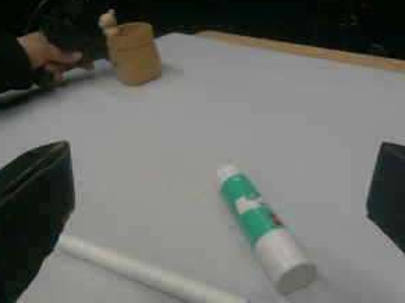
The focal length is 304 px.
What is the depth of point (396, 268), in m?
0.176
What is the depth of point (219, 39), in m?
0.654
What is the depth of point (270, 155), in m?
0.280
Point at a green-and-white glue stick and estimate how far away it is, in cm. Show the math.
Location: (259, 225)
Opposite edges: (246, 237), (278, 217)
Apparent span = √((278 − 246)² + (237 − 217)²) = 38 px
Physical span ≈ 2.3 cm
Distance from the camera = focal length × physical span ÷ apparent span = 304 × 2.3 ÷ 38 = 18.4 cm
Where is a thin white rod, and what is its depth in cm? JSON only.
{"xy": [138, 270], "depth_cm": 18.7}
